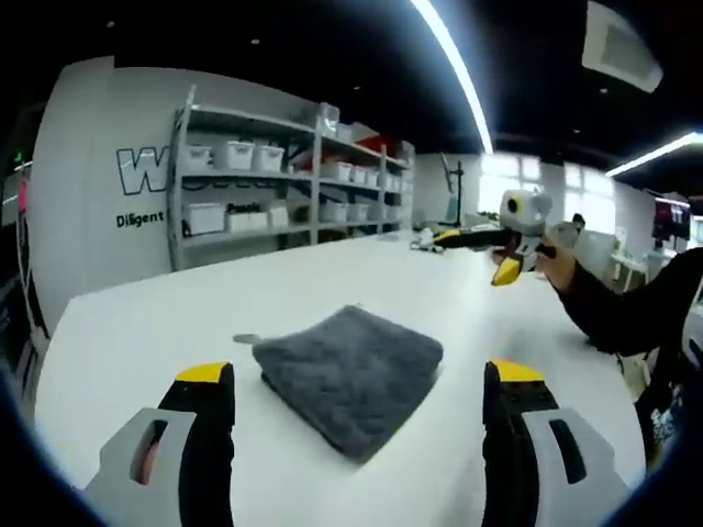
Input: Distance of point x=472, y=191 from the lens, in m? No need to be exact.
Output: ~4.99 m.
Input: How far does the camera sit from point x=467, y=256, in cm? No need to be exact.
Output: ~107 cm.
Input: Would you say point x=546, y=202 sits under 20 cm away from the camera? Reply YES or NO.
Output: NO.
